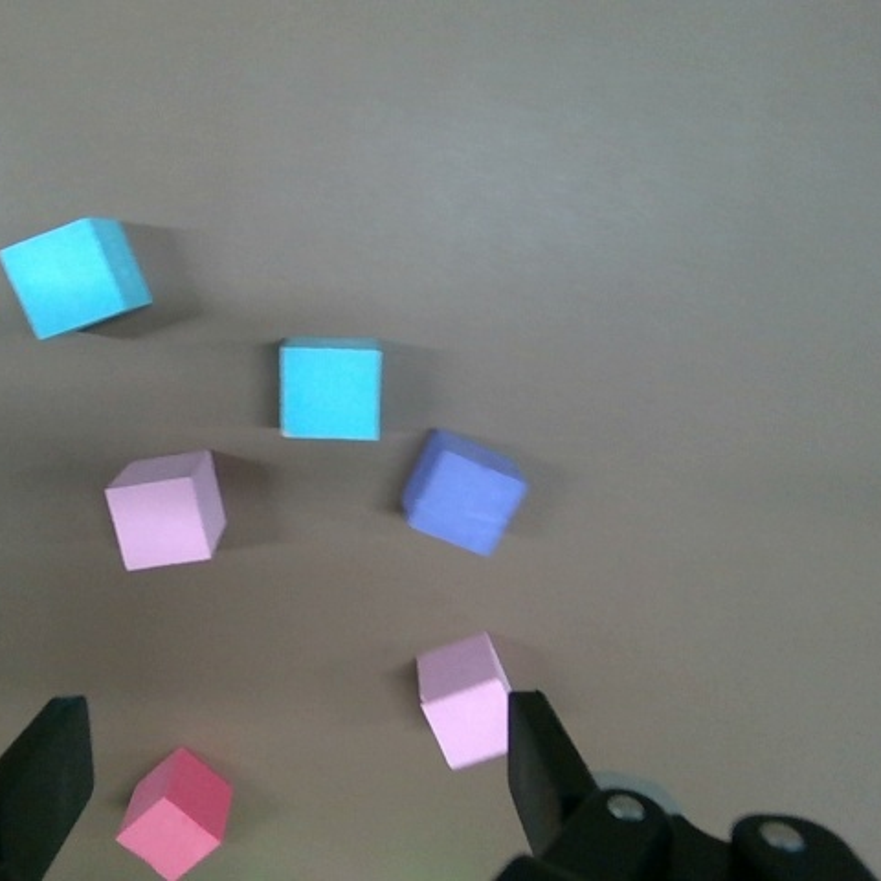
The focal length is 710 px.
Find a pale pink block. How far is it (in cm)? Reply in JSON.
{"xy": [463, 683], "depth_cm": 50.9}
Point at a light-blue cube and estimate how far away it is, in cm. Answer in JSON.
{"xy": [76, 276], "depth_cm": 43.2}
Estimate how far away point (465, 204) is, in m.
0.469
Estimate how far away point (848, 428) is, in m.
0.503
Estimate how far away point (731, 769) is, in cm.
58.5
